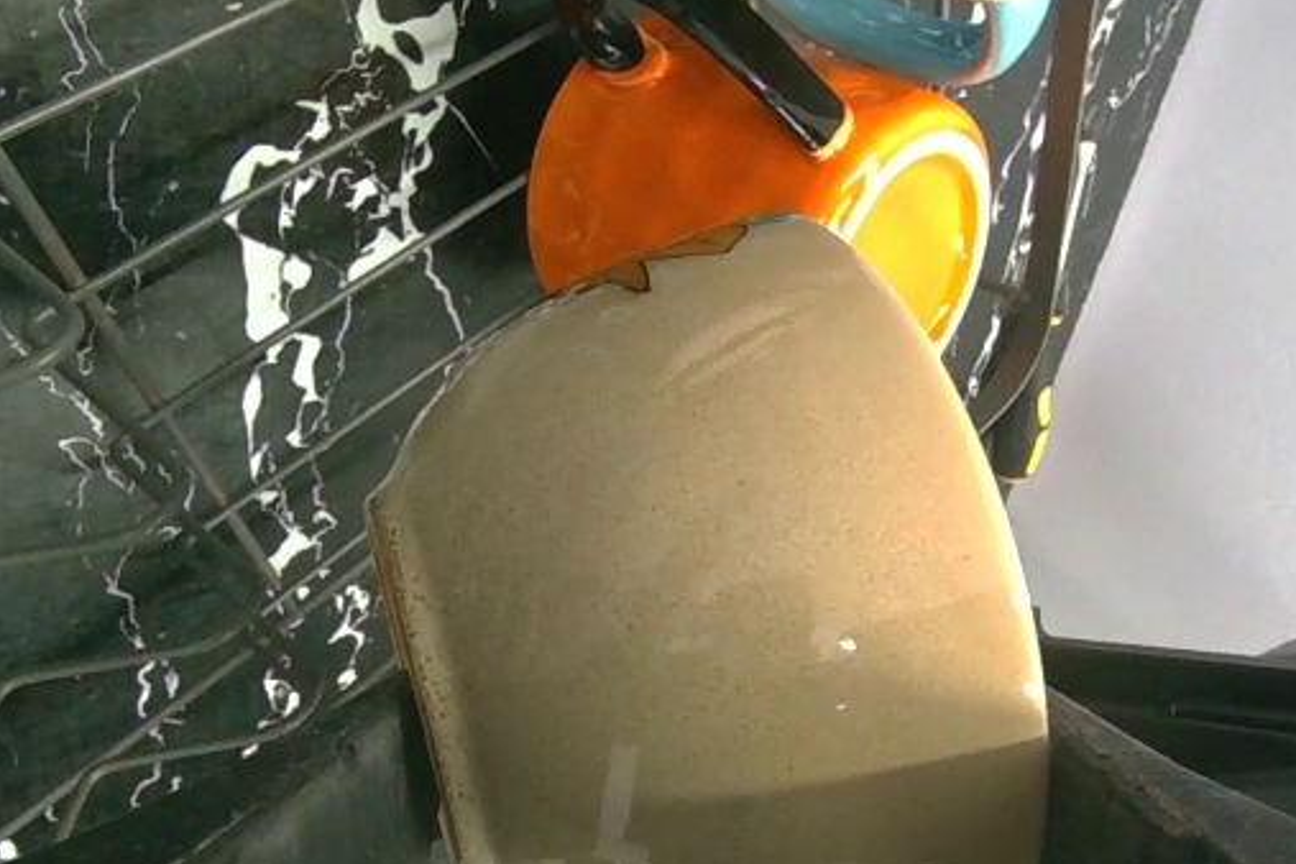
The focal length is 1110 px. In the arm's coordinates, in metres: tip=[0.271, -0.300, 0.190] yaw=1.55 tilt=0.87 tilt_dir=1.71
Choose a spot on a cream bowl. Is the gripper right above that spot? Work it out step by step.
Cream bowl: at (719, 527)
Going straight down, the gripper lands at: (99, 281)
Error right in the picture ≈ -0.008 m (as if seen from straight overhead; perspective puts the point's pixel right of the landing spot)
Error up in the picture ≈ 0.039 m (as if seen from straight overhead; perspective puts the point's pixel below the landing spot)
Picture right, in the arm's axes = (cos(yaw), sin(yaw)) = (cos(1.55), sin(1.55)) = (0.021, 1.000)
Picture up, in the arm's axes = (-sin(yaw), cos(yaw)) = (-1.000, 0.021)
Move = error right × picture right + error up × picture up = -0.008 × (0.021, 1.000) + 0.039 × (-1.000, 0.021) = (-0.039, -0.007) m
Goal = tip + move = (0.271, -0.300) + (-0.039, -0.007) = (0.232, -0.307) m
Length of the move = √((-0.039)² + (-0.007)²) = 0.040 m
Lined up (within 0.02 m)? 0.040 ≥ 0.02, so no
